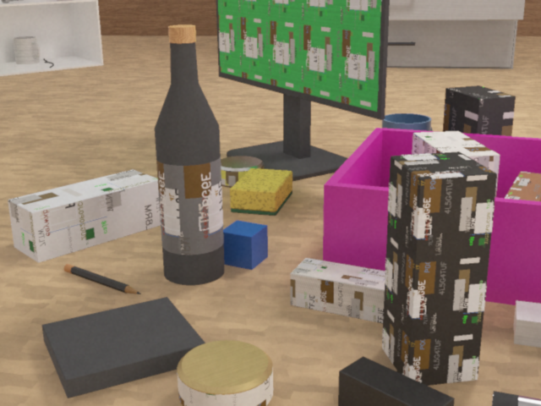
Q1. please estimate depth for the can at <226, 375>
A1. About 24.4 inches from the camera.

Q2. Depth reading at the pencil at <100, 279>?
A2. 34.2 inches or so.

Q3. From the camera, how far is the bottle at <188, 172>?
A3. Somewhere near 32.4 inches.

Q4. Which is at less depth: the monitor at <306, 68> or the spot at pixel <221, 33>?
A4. The monitor at <306, 68>, by the look of it.

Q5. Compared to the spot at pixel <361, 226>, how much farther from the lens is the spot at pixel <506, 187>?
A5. Estimated 8.5 inches.

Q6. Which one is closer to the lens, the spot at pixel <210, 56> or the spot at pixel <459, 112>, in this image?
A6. It's the spot at pixel <459, 112>.

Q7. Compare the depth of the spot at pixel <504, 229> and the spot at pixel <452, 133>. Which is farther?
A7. The spot at pixel <452, 133> is more distant.

